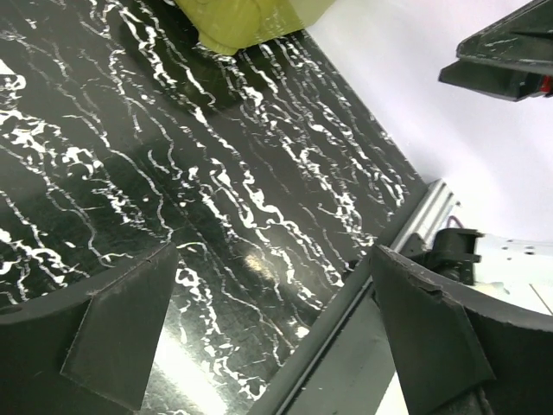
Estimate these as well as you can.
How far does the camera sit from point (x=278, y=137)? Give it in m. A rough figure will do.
About 0.60 metres
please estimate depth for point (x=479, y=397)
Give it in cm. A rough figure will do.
About 7 centimetres
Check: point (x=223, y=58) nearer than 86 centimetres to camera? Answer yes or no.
Yes
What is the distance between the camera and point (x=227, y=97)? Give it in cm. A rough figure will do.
About 57 centimetres
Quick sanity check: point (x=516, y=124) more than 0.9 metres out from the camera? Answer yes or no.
No
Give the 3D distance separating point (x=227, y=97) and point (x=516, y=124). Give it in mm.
About 574 millimetres
